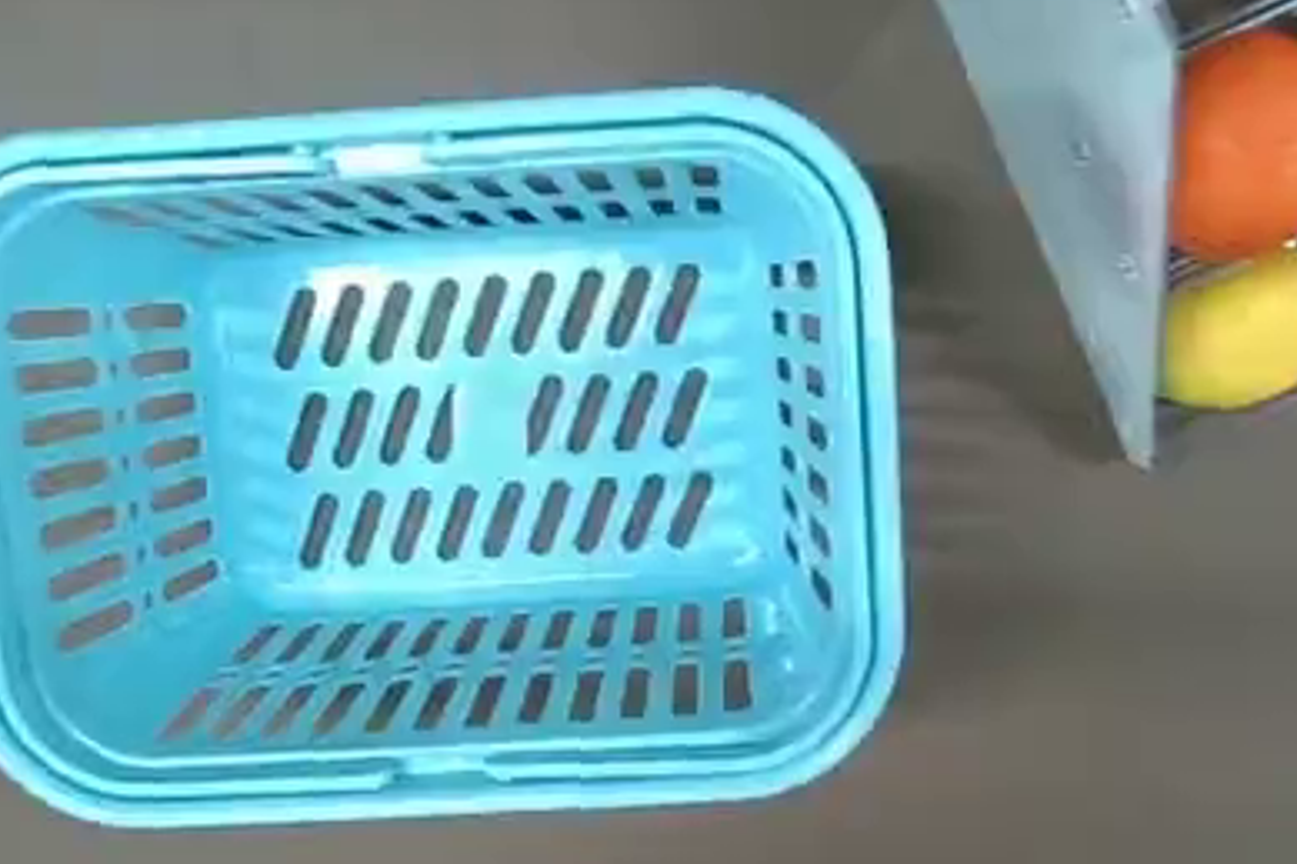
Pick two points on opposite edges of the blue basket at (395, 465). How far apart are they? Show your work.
True size ~ 23.0 cm
Edge pixels: (380, 114), (426, 813)
Size in the image = sqrt((426 - 380)**2 + (813 - 114)**2) = 701 px
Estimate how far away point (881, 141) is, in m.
0.574
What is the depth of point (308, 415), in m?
0.600
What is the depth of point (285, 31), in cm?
56.9
